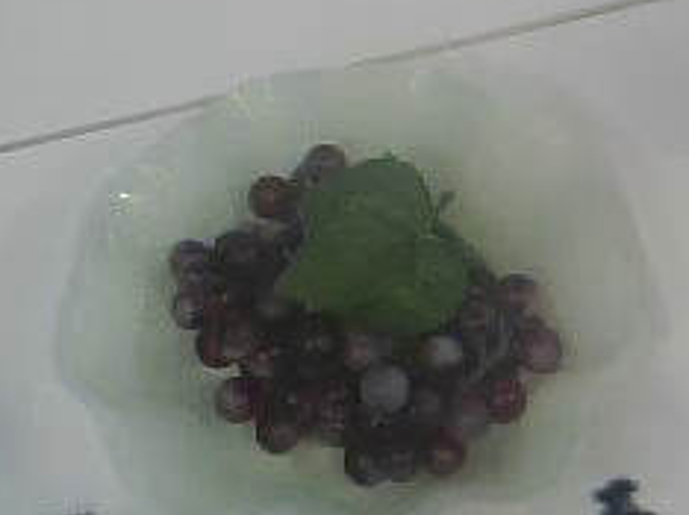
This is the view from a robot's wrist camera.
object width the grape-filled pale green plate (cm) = 23.2
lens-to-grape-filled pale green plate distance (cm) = 59.6
